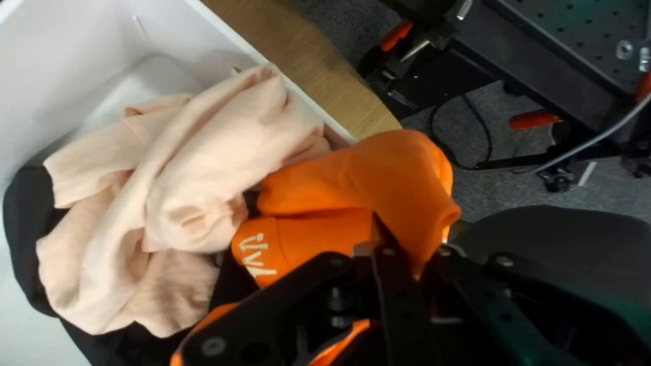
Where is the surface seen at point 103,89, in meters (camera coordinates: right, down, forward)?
(-0.210, -0.090, 0.350)

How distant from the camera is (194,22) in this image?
0.755 feet

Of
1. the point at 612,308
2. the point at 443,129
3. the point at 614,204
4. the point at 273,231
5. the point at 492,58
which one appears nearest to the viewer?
the point at 612,308

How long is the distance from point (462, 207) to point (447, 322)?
1210 mm

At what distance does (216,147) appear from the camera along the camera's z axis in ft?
0.68

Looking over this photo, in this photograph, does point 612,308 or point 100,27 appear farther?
point 100,27

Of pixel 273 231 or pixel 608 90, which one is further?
pixel 608 90

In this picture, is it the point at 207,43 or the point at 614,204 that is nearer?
the point at 207,43

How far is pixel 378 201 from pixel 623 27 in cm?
38.4

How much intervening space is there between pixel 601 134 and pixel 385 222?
345mm

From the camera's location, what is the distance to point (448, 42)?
337 millimetres

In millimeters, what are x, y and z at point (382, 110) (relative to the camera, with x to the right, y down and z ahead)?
(62, -84, 418)

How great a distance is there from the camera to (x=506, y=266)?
119 millimetres

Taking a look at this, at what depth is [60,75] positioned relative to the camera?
10.84 inches

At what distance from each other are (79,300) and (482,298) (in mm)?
259

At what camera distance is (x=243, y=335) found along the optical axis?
8.8cm

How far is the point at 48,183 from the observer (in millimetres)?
298

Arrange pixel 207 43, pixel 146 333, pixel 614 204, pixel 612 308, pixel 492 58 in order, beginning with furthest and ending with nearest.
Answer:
pixel 614 204
pixel 492 58
pixel 146 333
pixel 207 43
pixel 612 308

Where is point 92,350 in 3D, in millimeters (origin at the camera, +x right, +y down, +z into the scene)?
(-196, 139, 312)

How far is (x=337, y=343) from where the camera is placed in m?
0.12

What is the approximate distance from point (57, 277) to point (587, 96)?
1.581 feet

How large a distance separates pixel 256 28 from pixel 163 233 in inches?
10.20

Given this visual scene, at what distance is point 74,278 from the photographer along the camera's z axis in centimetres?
25.7
